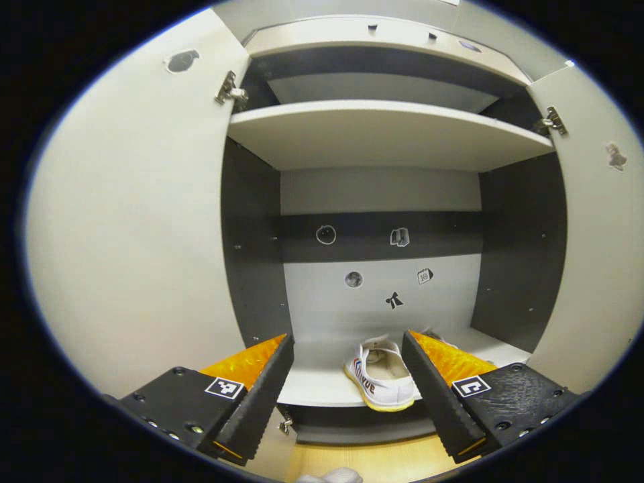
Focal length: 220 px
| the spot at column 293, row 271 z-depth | 19.4 inches |
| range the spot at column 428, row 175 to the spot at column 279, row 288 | 18.0 inches |
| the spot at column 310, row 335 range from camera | 20.0 inches |
